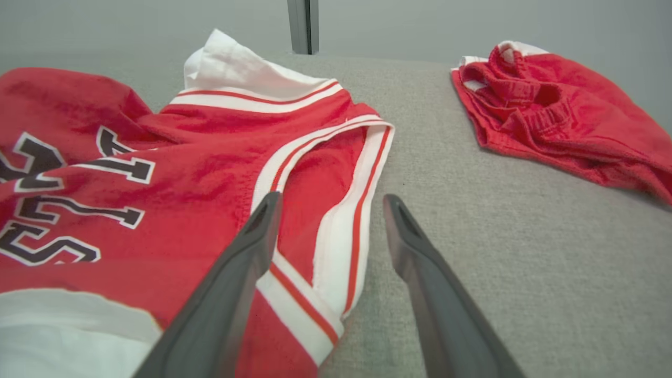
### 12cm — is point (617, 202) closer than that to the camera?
No

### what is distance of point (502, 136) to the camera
18.9cm

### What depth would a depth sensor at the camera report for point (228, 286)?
6.6cm

